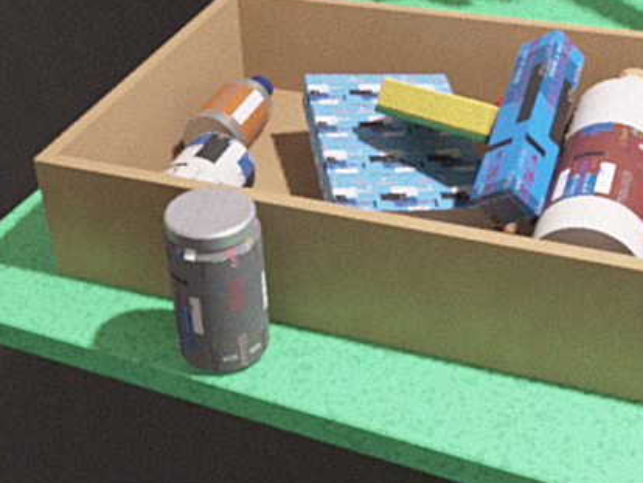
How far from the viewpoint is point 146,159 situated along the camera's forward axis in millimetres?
1033

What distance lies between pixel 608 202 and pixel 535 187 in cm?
6.8

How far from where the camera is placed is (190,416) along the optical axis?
184.3 cm

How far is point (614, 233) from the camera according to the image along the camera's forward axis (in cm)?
75.1

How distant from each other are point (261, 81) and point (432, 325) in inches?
16.81

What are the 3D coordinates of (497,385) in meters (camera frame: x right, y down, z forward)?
(0.136, 0.111, 0.804)

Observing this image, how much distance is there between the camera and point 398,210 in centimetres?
90.7

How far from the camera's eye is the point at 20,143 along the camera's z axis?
2.658m

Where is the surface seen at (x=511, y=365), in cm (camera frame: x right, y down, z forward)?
(14.8, 9.7, 81.3)

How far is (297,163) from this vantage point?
1.076 m

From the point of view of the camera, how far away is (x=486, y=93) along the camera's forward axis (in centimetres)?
112.0

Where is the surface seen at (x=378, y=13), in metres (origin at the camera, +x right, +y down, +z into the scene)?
(0.062, -0.248, 1.111)

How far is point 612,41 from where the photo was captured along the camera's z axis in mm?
1036

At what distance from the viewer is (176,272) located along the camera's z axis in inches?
30.53

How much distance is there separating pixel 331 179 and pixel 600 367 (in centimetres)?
29.0
